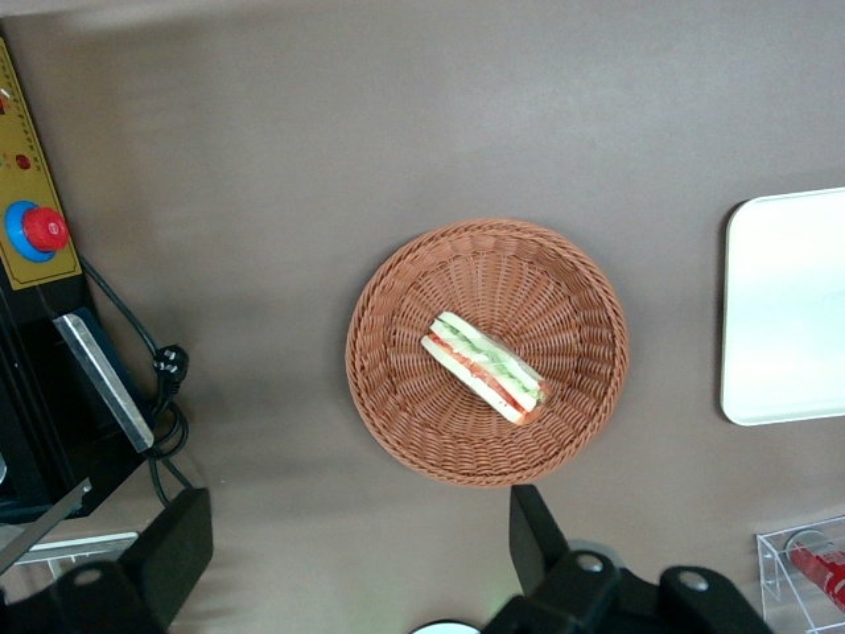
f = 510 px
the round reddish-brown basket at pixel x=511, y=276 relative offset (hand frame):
Right by 11 centimetres, up by 4 centimetres, forward by 40 centimetres.
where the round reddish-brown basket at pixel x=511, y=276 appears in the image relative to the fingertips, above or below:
Above.
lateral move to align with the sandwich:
Right by 7 centimetres.
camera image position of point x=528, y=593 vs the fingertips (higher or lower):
Lower.
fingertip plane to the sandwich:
34 centimetres.
